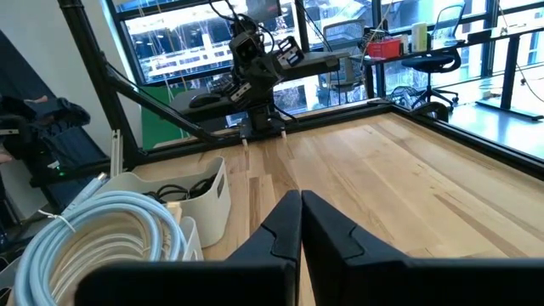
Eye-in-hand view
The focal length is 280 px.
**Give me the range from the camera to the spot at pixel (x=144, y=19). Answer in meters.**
Close to 3.396 meters.

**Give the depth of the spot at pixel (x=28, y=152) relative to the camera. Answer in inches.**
It's about 28.5 inches away.

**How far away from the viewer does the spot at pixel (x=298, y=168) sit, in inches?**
It's roughly 21.9 inches from the lens.

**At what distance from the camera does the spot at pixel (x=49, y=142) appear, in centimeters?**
Around 75.0 centimeters.

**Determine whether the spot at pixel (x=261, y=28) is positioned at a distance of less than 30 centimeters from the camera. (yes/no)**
no

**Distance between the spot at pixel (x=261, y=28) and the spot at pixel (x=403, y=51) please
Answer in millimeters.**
I'd say 2063 millimeters.

